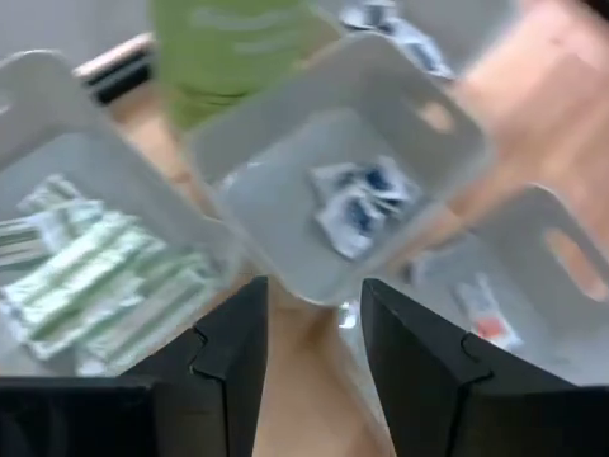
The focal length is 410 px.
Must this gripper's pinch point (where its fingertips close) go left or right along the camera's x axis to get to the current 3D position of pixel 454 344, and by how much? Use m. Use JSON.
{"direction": "right", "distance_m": 0.022}

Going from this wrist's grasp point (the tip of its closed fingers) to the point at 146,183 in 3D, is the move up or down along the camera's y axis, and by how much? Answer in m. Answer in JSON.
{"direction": "up", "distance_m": 0.053}

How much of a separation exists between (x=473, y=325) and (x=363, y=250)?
10.7 cm

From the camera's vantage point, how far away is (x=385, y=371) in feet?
0.294

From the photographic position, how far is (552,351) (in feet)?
1.112

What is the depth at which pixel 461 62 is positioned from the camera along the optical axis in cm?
42.0

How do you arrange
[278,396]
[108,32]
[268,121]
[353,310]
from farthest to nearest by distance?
[108,32] → [268,121] → [278,396] → [353,310]

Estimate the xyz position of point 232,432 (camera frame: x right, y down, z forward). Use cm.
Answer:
(-1.1, 3.2, 6.3)

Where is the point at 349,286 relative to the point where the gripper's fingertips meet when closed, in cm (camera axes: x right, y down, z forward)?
(2.9, 2.2, 19.4)

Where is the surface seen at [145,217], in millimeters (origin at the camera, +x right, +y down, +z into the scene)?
(-120, -8, 303)

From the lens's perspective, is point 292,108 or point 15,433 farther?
point 292,108

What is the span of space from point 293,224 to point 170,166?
110mm

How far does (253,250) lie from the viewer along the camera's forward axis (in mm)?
235

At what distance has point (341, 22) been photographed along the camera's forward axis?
0.418m

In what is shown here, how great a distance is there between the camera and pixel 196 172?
25.0 centimetres

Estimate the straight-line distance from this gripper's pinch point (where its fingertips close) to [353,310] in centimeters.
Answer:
13.0

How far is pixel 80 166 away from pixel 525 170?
0.404 metres

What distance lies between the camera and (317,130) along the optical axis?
1.212 ft

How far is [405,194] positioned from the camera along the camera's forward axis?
1.147ft

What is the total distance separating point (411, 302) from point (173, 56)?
22.9cm

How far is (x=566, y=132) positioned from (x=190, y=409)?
0.509 metres

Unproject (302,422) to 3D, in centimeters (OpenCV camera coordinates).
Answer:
(-0.2, 13.4, 28.4)

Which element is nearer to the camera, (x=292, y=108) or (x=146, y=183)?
(x=146, y=183)

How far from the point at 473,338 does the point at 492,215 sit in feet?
0.896

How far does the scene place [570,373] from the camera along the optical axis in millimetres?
318

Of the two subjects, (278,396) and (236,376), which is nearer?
(236,376)

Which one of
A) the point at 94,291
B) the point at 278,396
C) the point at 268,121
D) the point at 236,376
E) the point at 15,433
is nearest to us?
the point at 15,433
